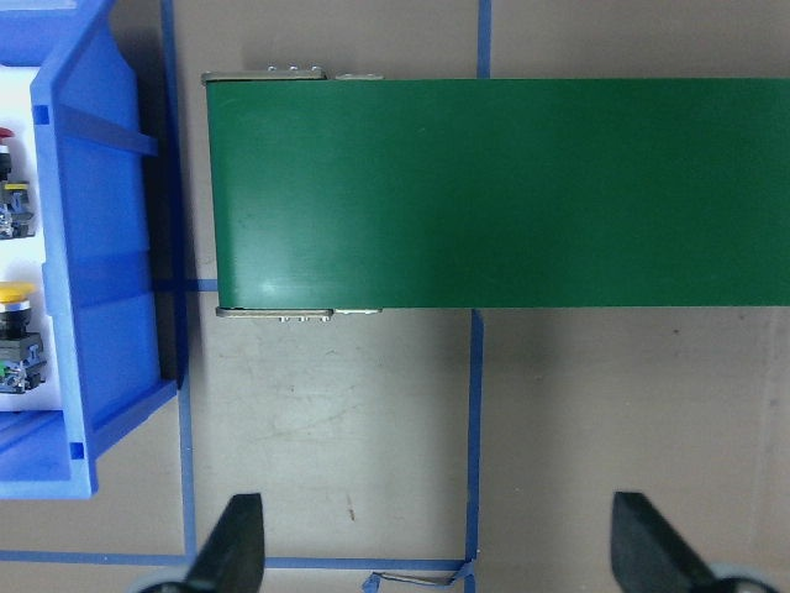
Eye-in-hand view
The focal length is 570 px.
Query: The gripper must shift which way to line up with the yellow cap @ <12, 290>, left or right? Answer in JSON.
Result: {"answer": "left"}
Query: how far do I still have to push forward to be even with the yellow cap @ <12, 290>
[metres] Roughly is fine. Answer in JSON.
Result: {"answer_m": 0.27}
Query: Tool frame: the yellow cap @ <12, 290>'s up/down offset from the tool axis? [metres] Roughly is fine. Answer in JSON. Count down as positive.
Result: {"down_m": -0.03}
